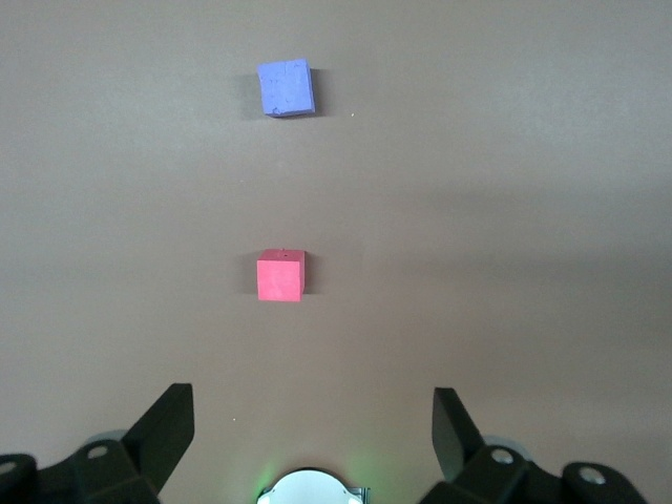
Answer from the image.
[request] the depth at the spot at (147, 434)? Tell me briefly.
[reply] 11.5 cm from the camera.
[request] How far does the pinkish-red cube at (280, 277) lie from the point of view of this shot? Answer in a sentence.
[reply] Its depth is about 56.7 cm.
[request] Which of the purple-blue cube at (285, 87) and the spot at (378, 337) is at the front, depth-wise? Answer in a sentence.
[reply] The nearer one is the purple-blue cube at (285, 87).
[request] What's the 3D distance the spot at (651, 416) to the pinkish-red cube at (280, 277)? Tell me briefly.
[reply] approx 66.0 cm
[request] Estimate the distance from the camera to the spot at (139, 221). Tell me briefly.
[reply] Roughly 60.9 cm.
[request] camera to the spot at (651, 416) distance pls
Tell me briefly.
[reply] About 67.8 cm.
